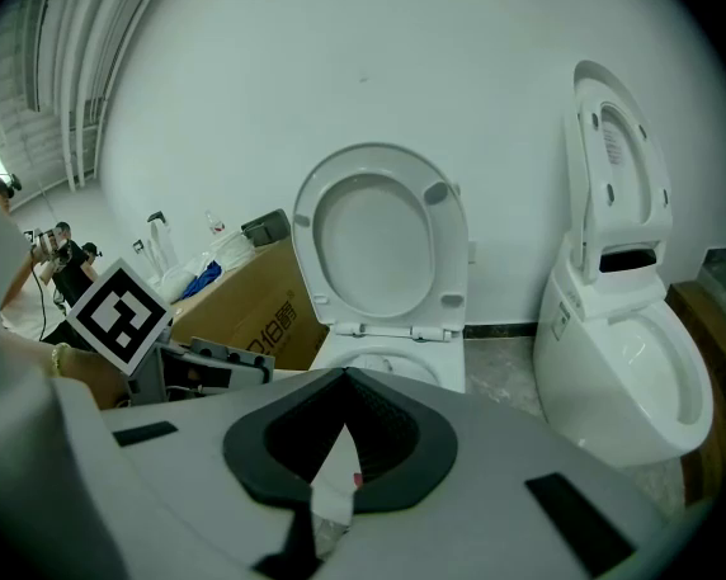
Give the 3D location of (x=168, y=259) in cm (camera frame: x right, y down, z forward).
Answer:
(-96.2, -13.5, 67.7)

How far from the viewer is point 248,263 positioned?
48.7 centimetres

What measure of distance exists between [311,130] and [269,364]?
2.197 ft

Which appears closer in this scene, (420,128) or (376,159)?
(376,159)

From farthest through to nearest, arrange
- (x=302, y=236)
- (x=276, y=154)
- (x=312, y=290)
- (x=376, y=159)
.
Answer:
1. (x=276, y=154)
2. (x=312, y=290)
3. (x=302, y=236)
4. (x=376, y=159)

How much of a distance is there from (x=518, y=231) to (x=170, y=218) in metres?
1.896

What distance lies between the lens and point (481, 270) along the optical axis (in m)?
0.640

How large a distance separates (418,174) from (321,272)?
0.905 ft

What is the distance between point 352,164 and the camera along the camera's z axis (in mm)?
293

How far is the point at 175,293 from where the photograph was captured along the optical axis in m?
0.435

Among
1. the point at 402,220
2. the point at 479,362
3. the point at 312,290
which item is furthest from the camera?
the point at 479,362

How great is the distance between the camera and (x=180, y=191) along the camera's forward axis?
764mm

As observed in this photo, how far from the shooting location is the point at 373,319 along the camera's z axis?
461 millimetres

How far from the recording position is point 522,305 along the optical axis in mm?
662

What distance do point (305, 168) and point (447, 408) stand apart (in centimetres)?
71.8

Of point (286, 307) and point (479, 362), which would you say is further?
point (479, 362)

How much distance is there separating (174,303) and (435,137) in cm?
90.3

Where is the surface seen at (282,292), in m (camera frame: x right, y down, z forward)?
(-0.269, 0.011, 0.611)

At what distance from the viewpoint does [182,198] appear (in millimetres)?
794

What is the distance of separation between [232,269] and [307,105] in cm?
57.4

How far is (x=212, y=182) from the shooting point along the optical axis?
0.684 meters

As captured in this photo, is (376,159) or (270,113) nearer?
(376,159)

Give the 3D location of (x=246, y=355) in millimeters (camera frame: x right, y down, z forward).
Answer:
(-127, 75, 188)
